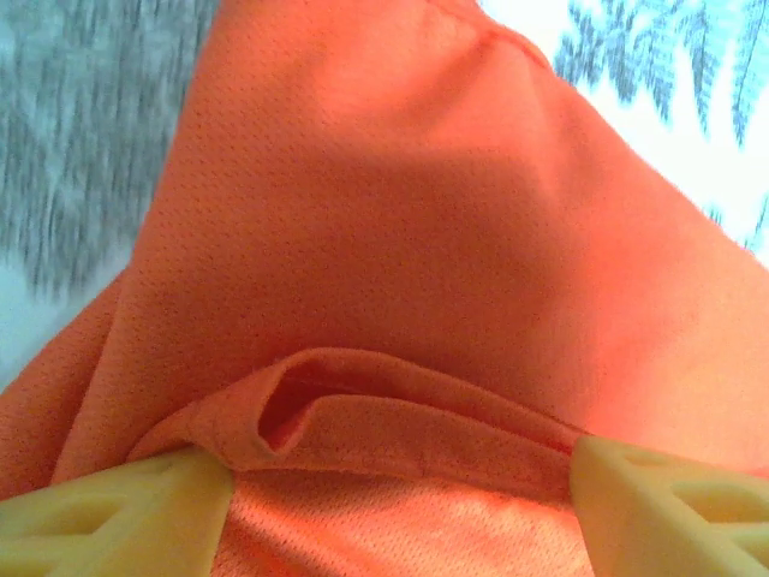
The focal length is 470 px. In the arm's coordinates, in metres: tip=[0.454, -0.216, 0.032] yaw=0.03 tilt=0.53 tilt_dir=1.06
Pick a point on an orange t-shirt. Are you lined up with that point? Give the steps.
Orange t-shirt: pixel (395, 241)
Going straight down, the gripper lands at: (397, 460)
Error right in the image ≈ 0.000 m
Error up in the image ≈ 0.044 m
Image right, in the arm's axes = (cos(yaw), sin(yaw)) = (cos(0.03), sin(0.03)) = (1.000, 0.030)
Image up, in the arm's axes = (-sin(yaw), cos(yaw)) = (-0.030, 1.000)
Move = error right × image right + error up × image up = 0.000 × (1.000, 0.030) + 0.044 × (-0.030, 1.000) = (-0.001, 0.044) m
Goal = tip + move = (0.454, -0.216) + (-0.001, 0.044) = (0.453, -0.172) m
Length of the move = √((-0.001)² + 0.044²) = 0.044 m
Lined up (within 0.02 m)? 0.044 ≥ 0.02, so no
